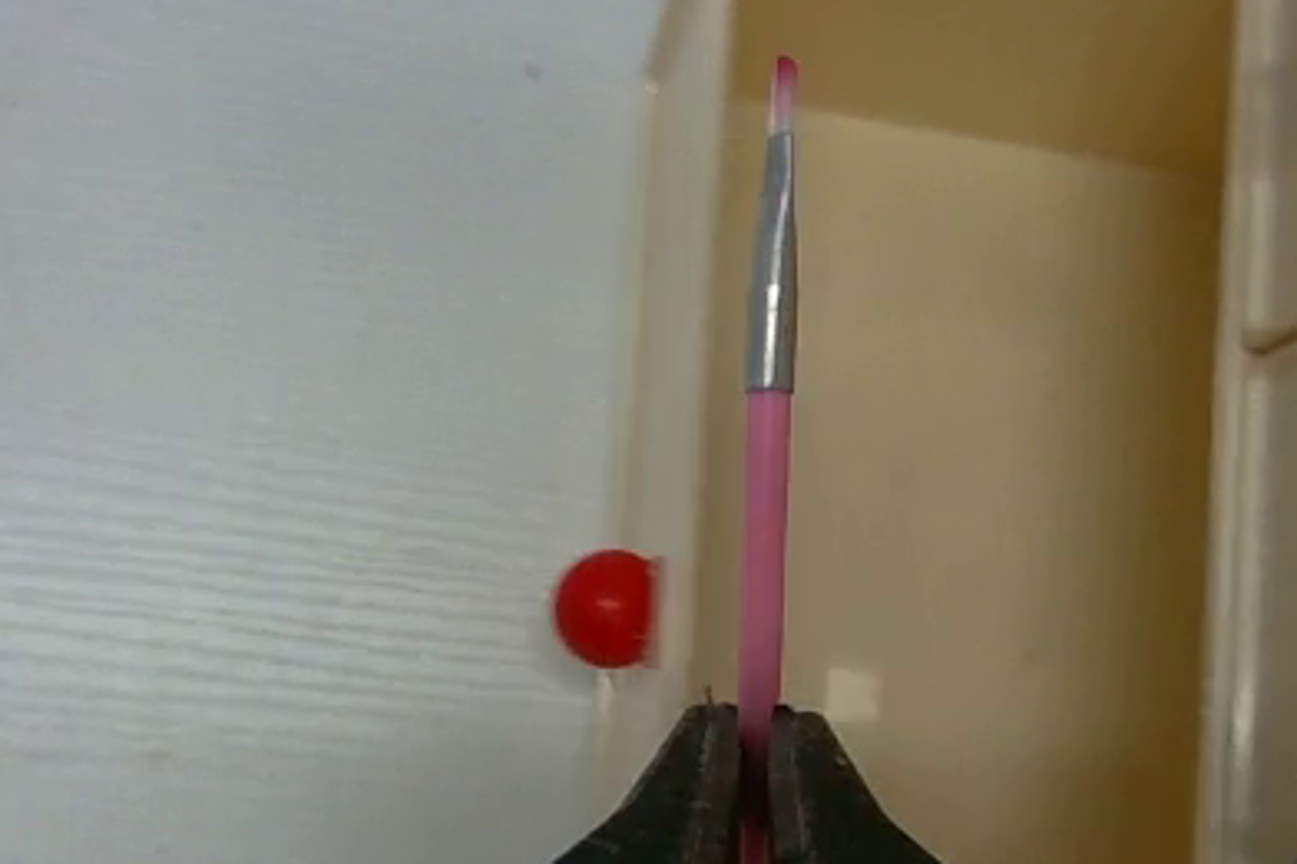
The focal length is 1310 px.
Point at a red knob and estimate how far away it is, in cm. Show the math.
Pixel: (603, 607)
Endpoints: (605, 551), (605, 670)
Size in the image = 670 - 551 = 119 px
Real size ≈ 1.9 cm
Depth = focal length · real size / size in the image = 1310 · 1.9 / 119 = 20.9 cm
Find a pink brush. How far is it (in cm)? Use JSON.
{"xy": [765, 531], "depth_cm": 14.8}
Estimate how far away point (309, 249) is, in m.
0.241
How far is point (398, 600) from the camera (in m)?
0.237
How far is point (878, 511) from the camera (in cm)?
26.1
